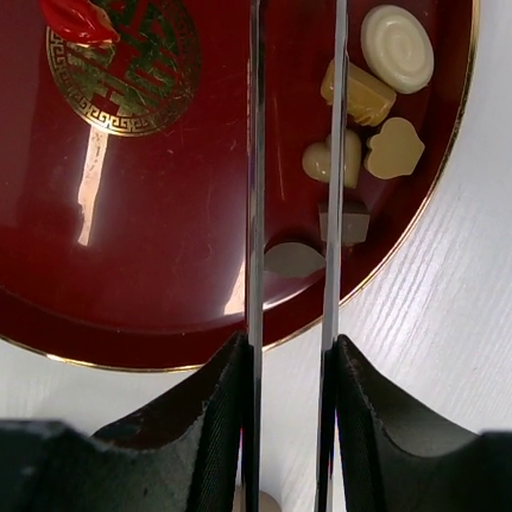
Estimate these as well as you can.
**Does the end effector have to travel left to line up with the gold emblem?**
Yes

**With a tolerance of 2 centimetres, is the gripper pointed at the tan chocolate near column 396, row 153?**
No

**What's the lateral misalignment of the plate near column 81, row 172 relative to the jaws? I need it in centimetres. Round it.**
left by 10

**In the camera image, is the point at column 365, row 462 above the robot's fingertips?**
No

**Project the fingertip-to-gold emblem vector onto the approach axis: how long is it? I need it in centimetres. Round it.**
12

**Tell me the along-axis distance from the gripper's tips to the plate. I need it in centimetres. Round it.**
11

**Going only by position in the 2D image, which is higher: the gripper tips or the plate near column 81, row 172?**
The plate near column 81, row 172

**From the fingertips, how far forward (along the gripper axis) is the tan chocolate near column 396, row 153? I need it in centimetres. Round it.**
9

